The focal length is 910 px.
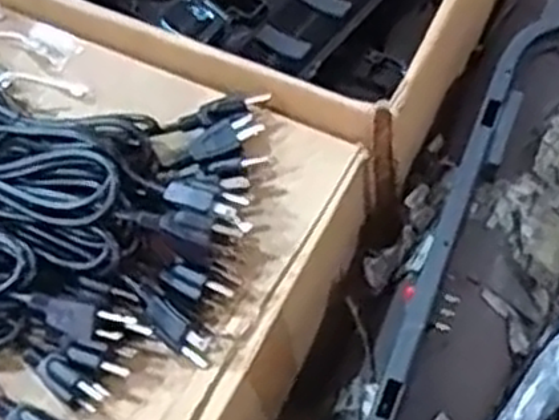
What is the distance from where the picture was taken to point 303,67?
86.8 cm

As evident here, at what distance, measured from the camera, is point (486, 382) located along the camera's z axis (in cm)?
66.8

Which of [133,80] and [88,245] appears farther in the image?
[133,80]

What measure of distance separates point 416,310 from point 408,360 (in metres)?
0.04

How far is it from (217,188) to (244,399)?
0.14 m

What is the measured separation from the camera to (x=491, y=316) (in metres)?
0.67

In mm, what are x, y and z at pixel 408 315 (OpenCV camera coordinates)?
(90, 73, 629)

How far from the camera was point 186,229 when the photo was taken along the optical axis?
603 mm

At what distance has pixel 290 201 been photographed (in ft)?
2.17

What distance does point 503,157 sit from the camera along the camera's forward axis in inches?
27.68

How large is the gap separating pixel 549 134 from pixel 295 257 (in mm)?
231

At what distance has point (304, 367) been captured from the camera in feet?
2.33

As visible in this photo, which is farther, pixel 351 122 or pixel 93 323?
pixel 351 122

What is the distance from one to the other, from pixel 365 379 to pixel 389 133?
0.18 metres

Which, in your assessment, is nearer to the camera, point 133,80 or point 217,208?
point 217,208

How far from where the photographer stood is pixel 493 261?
0.67 metres

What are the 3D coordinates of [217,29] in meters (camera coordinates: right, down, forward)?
(-0.060, -0.173, 0.864)

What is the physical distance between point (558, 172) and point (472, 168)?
8.6 centimetres

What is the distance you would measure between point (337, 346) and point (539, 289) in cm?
16.0

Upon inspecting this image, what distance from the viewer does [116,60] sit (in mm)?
734

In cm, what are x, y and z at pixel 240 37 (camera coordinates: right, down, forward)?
(-3.7, -16.8, 87.9)
